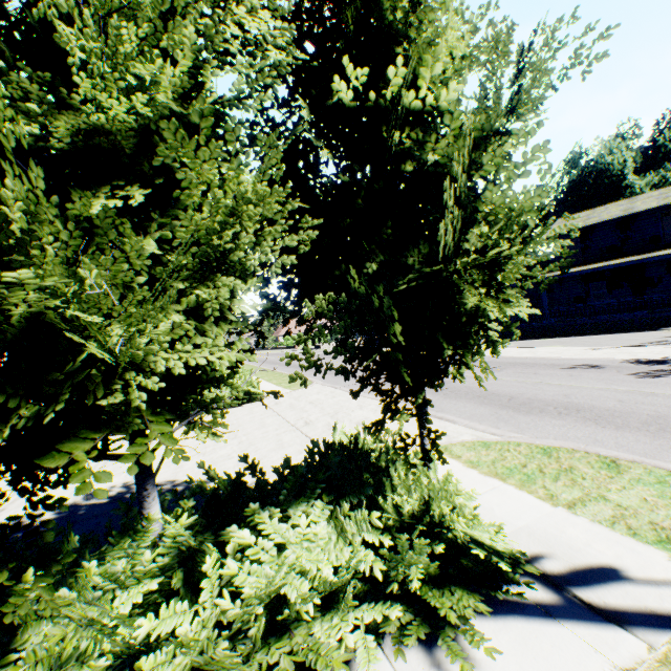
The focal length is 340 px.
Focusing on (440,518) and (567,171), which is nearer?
(440,518)

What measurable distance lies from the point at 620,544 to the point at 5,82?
6.58 m

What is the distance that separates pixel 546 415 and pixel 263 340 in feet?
24.9

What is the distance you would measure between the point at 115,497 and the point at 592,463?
887 cm

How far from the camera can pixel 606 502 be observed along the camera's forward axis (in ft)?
13.9

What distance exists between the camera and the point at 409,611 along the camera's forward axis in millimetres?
2943

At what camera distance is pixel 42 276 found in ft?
5.29

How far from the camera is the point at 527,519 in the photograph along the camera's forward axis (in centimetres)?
416

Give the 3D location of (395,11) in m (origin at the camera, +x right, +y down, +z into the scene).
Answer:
(0.58, -3.14, 3.25)

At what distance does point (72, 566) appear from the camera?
264cm

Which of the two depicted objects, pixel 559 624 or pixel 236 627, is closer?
pixel 236 627

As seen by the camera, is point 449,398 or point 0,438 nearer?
point 0,438

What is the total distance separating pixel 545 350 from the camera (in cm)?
1767

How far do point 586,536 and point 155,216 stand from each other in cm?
536

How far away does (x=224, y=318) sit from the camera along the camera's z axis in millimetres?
2561

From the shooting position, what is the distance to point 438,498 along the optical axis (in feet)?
11.3

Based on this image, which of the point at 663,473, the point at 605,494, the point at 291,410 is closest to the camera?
the point at 605,494

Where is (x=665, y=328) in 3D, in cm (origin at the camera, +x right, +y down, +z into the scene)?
(1943, -40, 1977)

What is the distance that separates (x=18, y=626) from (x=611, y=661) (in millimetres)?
4253

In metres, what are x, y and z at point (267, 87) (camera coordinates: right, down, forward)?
(-0.70, -2.57, 3.47)

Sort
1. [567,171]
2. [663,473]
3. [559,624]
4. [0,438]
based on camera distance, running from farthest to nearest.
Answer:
[567,171]
[663,473]
[559,624]
[0,438]

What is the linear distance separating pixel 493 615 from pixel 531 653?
15.0 inches

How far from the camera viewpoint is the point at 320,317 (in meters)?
5.00
